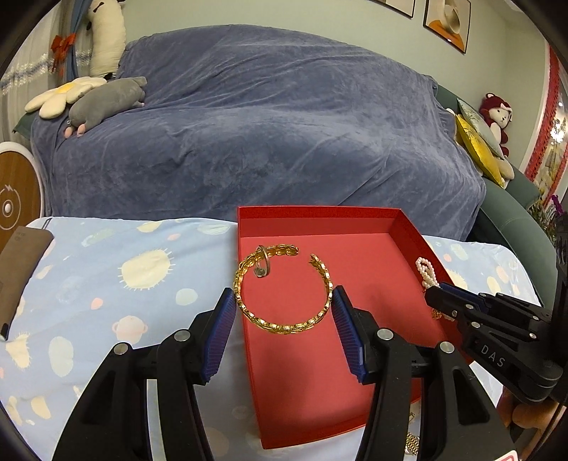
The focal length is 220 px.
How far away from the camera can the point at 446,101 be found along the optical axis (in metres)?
1.04

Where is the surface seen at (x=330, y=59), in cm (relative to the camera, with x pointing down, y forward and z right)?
(-93.7, 84.9, 23.5)

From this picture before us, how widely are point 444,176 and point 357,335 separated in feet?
3.24

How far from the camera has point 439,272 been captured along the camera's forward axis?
227 mm

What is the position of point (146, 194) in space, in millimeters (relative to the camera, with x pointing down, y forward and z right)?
(-156, 656, -489)

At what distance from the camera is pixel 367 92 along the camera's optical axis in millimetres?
914

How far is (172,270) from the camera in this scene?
22.7 cm

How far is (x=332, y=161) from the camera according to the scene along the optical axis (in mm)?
670

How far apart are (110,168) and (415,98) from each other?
1599mm

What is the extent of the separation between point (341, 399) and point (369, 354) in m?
0.14

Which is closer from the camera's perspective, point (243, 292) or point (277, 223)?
point (243, 292)

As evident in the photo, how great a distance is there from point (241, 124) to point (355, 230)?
54.5cm

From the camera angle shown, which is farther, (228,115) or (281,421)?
(228,115)

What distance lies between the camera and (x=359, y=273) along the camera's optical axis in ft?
0.87

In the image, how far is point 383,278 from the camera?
26.4 cm

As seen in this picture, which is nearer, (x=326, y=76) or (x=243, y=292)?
(x=243, y=292)

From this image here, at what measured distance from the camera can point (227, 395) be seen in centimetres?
14.6
